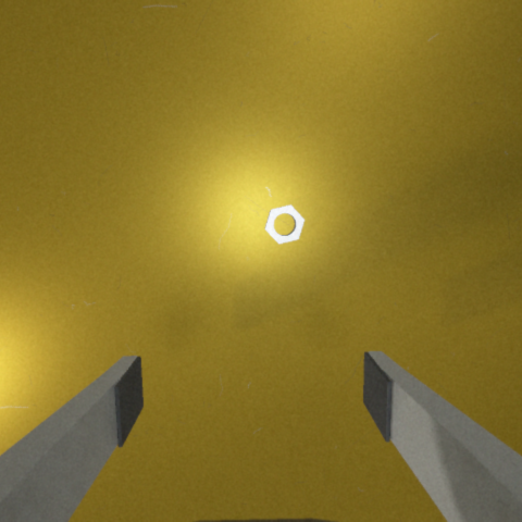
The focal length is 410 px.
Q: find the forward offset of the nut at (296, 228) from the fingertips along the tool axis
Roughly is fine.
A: 3 centimetres.
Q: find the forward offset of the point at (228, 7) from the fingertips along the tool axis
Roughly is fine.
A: 4 centimetres.
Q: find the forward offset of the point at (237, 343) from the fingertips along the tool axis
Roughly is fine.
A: 4 centimetres.
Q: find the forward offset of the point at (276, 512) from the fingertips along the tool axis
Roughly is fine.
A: 4 centimetres.
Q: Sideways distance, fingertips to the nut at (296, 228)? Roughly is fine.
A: Right: 2 centimetres.
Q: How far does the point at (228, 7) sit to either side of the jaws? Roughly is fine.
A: Left: 1 centimetre.
